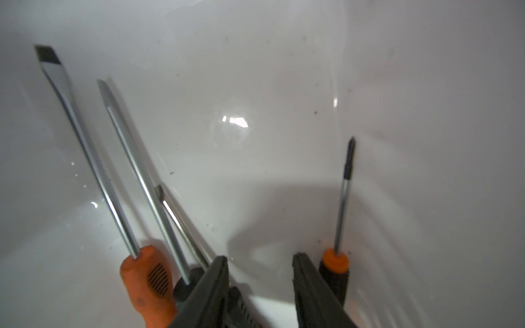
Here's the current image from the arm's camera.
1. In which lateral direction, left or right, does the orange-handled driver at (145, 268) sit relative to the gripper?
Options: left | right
left
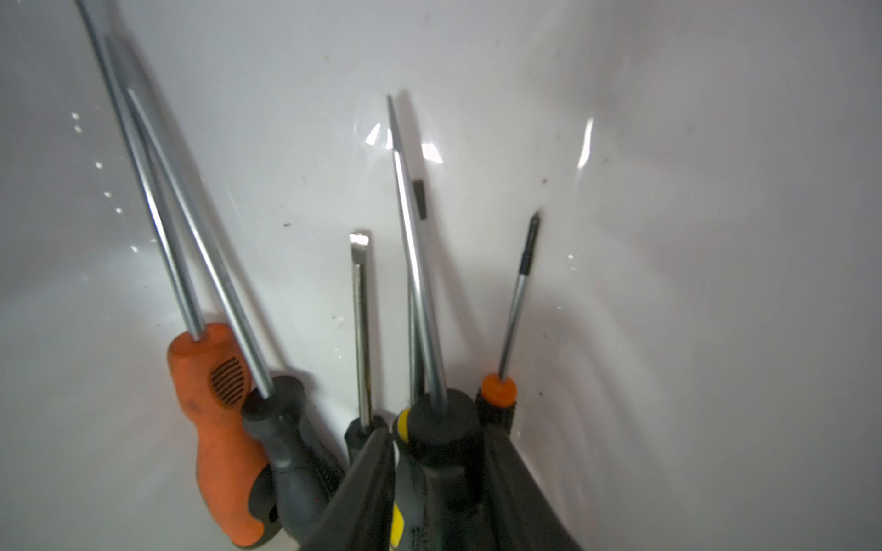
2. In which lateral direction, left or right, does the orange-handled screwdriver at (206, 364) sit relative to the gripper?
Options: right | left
left
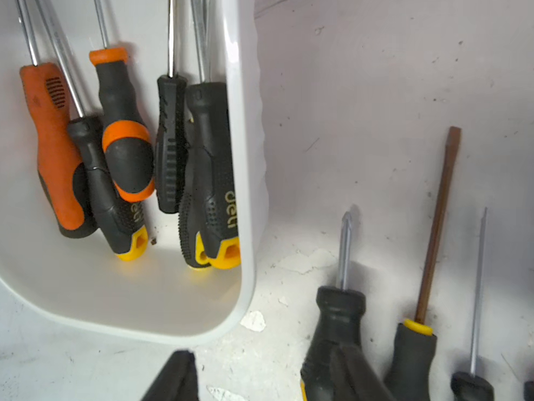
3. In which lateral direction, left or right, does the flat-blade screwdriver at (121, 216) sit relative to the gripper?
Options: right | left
left
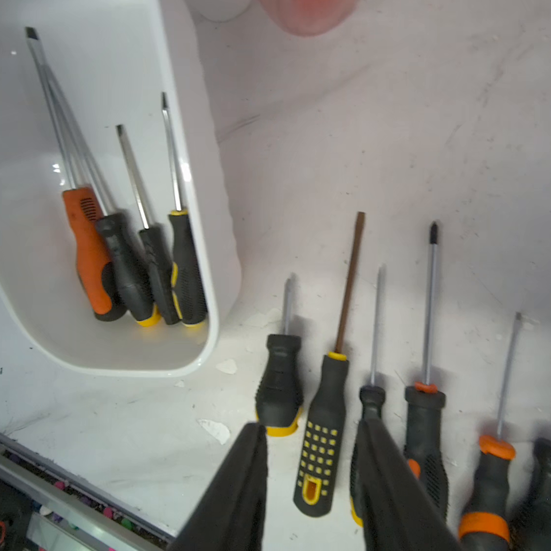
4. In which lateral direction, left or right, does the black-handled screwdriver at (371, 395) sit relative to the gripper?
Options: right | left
right
